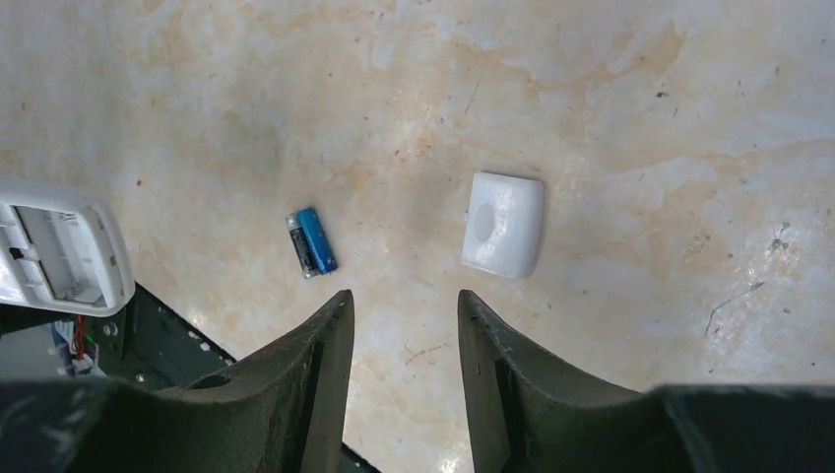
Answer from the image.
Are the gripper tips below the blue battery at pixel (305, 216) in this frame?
Yes
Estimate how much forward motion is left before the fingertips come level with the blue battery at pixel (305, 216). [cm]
10.2 cm
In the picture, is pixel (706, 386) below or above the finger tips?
Below
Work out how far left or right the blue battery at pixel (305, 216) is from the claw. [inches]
Left by 2.6 in
